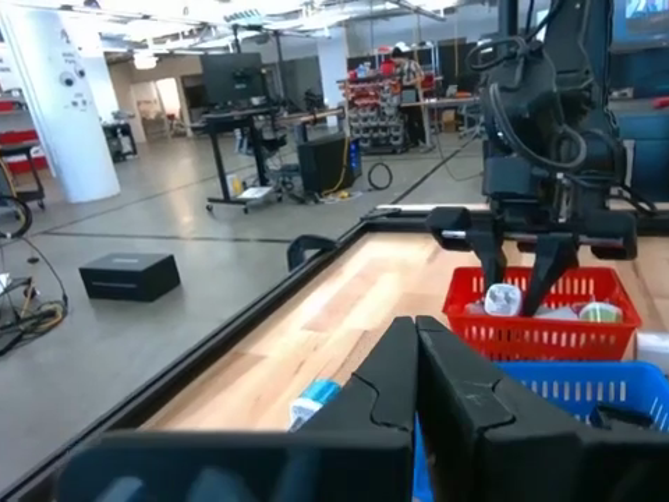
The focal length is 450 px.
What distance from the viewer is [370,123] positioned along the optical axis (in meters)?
5.280

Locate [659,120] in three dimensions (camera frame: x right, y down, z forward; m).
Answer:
(0.642, -0.258, 0.834)

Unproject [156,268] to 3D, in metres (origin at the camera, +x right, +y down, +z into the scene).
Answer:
(-1.083, 0.108, 2.871)

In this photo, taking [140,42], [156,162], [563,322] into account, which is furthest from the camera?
[156,162]

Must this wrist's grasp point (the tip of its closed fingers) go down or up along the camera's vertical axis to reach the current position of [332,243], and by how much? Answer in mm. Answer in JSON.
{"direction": "up", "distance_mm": 31}

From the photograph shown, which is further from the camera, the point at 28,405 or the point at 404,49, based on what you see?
the point at 404,49

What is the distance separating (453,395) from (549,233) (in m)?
0.366

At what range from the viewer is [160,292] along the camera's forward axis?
9.462 feet

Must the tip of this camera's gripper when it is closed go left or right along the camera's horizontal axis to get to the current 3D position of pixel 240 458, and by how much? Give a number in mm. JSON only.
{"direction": "left", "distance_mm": 27}

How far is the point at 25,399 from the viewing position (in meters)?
2.033

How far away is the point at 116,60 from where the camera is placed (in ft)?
18.274

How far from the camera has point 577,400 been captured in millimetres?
285

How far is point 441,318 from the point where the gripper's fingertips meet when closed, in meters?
0.387

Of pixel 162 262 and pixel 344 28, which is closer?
pixel 162 262

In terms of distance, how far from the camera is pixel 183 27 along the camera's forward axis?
17.345 feet

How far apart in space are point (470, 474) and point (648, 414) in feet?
0.893

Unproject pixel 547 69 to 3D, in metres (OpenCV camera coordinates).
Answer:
(0.183, -0.157, 0.375)

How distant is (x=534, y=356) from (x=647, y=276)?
25.5 centimetres

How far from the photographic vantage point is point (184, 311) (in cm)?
260.4

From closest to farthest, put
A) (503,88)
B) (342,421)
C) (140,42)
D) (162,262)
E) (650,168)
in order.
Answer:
1. (342,421)
2. (503,88)
3. (650,168)
4. (162,262)
5. (140,42)

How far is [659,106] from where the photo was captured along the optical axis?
0.870m

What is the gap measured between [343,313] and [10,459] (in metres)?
1.751

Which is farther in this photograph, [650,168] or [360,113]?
[360,113]

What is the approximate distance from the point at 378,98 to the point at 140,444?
214.17 inches

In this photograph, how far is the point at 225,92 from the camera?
3746mm

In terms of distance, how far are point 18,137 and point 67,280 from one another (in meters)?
2.974

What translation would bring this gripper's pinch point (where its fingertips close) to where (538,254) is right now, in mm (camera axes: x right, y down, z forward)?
(162, -17, 278)
